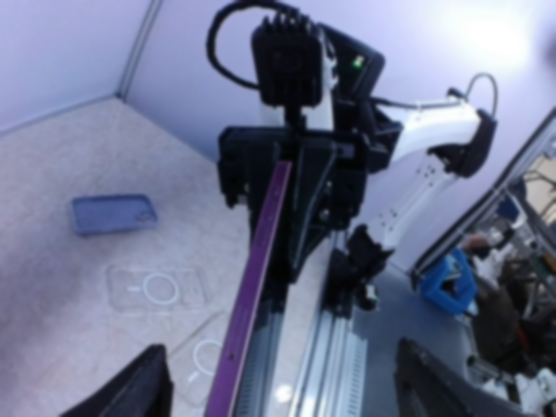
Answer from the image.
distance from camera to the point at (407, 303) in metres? 0.729 m
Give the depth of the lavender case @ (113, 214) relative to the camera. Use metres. 0.467 m
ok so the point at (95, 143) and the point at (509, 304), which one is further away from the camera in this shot the point at (509, 304)
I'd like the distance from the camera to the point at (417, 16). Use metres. 0.541 m
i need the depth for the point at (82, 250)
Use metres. 0.389 m
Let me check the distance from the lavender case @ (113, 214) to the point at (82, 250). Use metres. 0.096 m
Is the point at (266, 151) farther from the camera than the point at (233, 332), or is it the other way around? the point at (266, 151)
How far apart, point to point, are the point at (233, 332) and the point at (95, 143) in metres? 0.628 m
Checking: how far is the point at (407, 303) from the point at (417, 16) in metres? 0.702 m
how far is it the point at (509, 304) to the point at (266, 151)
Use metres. 4.474 m
